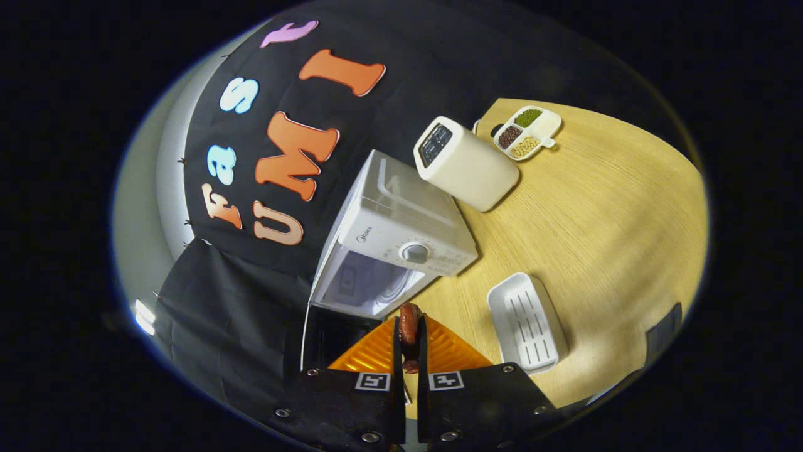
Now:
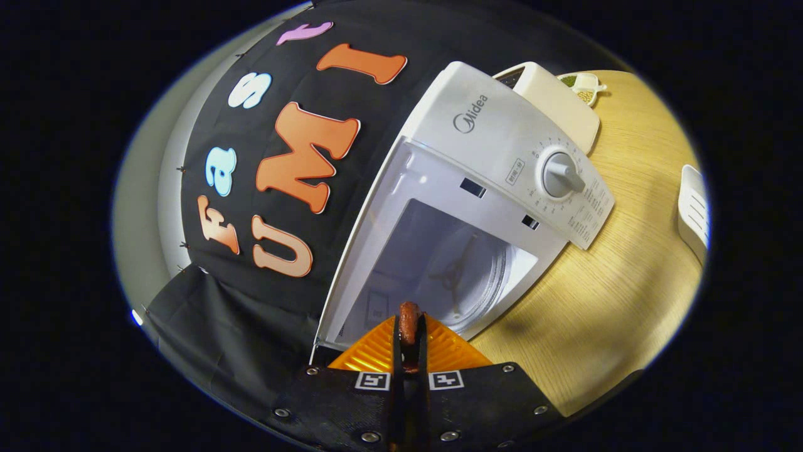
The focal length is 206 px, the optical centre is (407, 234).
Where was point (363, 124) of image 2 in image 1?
[342, 134]
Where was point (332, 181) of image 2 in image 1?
[317, 178]
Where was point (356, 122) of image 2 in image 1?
[336, 132]
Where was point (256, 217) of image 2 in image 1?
[256, 202]
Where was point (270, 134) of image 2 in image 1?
[264, 138]
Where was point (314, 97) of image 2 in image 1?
[299, 107]
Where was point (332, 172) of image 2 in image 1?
[318, 171]
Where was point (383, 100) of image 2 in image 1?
[360, 110]
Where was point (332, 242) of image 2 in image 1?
[318, 221]
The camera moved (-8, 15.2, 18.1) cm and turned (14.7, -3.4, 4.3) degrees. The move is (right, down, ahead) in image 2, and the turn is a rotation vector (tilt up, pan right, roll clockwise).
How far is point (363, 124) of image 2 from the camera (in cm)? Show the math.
Same point in image 1: (342, 134)
Lens distortion: too large to triangulate
Estimated depth ≈ 49.6 cm
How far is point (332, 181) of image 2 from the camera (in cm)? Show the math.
Same point in image 1: (317, 178)
Lens distortion: too large to triangulate
Estimated depth ≈ 57.8 cm
